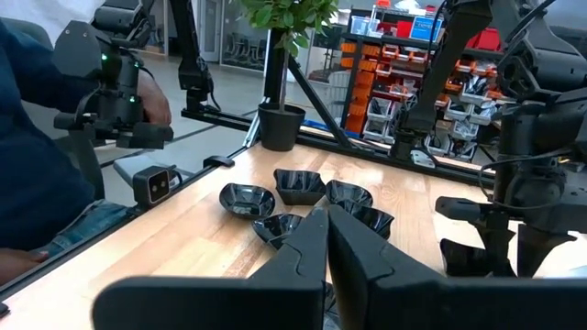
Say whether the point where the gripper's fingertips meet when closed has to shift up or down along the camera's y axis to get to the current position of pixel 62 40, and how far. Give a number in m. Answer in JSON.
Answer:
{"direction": "up", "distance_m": 0.179}

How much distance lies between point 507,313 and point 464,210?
1.176ft

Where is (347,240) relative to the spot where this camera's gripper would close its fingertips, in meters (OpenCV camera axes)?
(0.003, 0.000, -0.034)

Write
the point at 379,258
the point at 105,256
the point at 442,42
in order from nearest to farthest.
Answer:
the point at 379,258 → the point at 105,256 → the point at 442,42

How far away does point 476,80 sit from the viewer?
2.138 m

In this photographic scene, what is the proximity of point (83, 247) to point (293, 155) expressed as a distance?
0.479 meters

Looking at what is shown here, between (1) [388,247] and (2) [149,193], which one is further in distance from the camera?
(2) [149,193]

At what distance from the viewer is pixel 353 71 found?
2.958 meters

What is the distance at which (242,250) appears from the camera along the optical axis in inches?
14.93

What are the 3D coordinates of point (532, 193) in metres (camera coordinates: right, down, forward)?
(0.259, 0.030, 0.320)

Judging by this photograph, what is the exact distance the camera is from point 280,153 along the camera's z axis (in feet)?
2.403

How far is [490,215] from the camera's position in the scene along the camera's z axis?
34.5 centimetres

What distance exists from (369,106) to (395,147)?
231.4 cm

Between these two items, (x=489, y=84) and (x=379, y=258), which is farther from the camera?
(x=489, y=84)

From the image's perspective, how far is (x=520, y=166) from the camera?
0.333 metres

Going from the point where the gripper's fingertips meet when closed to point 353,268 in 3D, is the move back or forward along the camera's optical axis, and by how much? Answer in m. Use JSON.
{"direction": "back", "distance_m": 0.039}

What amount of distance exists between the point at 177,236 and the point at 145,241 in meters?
0.038

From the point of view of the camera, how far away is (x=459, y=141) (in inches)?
93.59

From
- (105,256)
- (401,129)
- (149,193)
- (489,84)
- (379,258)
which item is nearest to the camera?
(379,258)

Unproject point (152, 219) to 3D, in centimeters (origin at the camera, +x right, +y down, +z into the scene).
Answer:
(-19.9, 7.5, 41.5)

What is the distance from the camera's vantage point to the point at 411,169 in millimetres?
749

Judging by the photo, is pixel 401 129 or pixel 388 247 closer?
pixel 388 247

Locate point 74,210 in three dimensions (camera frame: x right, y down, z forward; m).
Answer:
(-0.350, 0.070, 0.468)

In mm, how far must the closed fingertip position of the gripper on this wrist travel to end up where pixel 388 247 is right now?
40

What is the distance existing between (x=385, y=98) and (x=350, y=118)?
1.427ft

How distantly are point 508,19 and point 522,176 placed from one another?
0.731ft

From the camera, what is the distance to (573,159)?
0.985 feet
